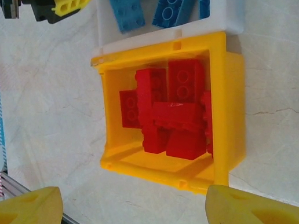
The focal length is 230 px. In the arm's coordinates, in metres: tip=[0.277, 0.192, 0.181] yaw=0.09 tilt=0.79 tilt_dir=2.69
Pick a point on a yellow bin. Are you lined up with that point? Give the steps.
Yellow bin: pixel (231, 99)
Spot straight below the gripper: (219, 151)
Offset right in the image ≈ 0.001 m
Offset up in the image ≈ 0.036 m
Image right, in the arm's axes = (cos(yaw), sin(yaw)) = (cos(0.09), sin(0.09)) = (0.996, 0.090)
Image up, in the arm's axes = (-sin(yaw), cos(yaw)) = (-0.090, 0.996)
Move = offset right * image right + offset up * image up = 0.001 * (0.996, 0.090) + 0.036 * (-0.090, 0.996) = (-0.002, 0.036) m
Goal = tip + move = (0.277, 0.192) + (-0.002, 0.036) = (0.275, 0.228) m
Length of the move = sqrt((-0.002)^2 + 0.036^2) = 0.036 m
Lined up (within 0.02 m)? 0.036 >= 0.02, so no
